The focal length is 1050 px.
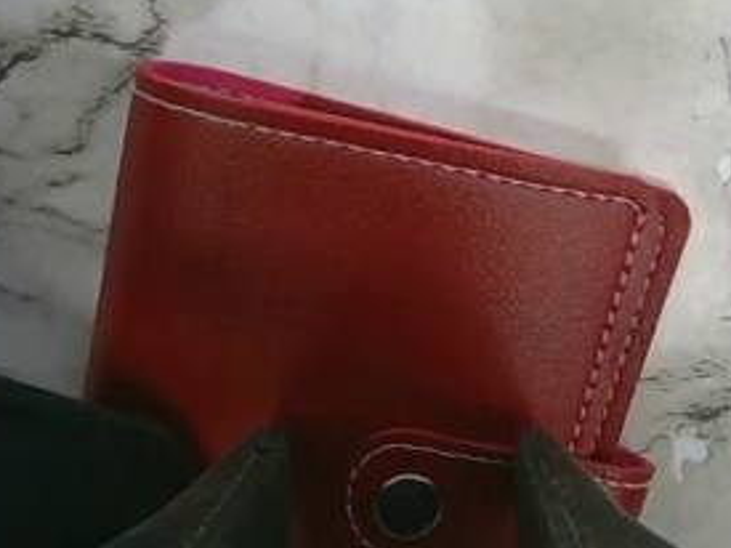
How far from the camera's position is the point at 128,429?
0.143m

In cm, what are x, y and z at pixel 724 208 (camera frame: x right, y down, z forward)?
(5.2, -0.9, 14.9)

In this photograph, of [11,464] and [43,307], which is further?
[43,307]

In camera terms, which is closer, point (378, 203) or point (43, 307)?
point (378, 203)

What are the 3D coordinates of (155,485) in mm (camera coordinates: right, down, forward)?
(-29, 29, 144)

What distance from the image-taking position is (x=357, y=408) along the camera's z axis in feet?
0.482

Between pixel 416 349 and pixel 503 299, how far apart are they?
0.046 ft

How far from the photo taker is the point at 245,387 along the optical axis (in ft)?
0.487

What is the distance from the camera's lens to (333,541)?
0.152 meters

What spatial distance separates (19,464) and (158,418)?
2.5 cm

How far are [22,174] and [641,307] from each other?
0.091 m

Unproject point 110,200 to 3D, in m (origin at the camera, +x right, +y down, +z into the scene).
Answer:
(-0.037, -0.011, 0.157)

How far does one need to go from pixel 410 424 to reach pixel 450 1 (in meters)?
0.059

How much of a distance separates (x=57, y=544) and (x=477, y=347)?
0.060 metres

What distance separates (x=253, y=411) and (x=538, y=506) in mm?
51

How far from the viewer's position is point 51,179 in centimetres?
15.6

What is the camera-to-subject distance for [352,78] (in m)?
0.148

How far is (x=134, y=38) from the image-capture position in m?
0.150

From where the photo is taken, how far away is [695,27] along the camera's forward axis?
0.142m

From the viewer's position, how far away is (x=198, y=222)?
14.2 cm
